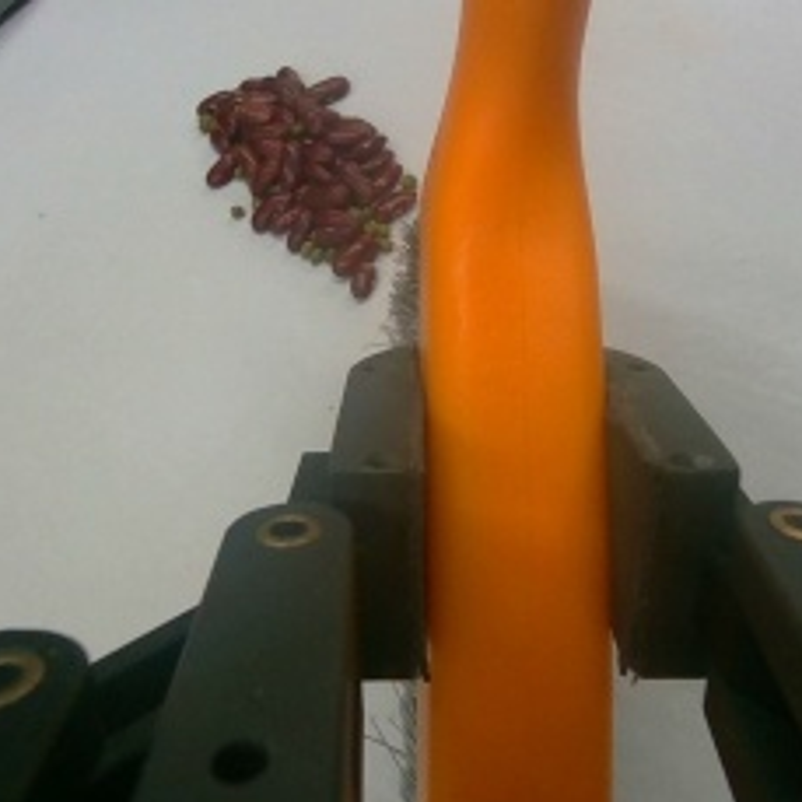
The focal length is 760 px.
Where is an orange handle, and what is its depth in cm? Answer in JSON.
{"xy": [513, 351], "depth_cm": 7.5}
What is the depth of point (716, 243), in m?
0.210
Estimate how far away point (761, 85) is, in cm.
23.6
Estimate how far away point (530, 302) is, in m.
0.075
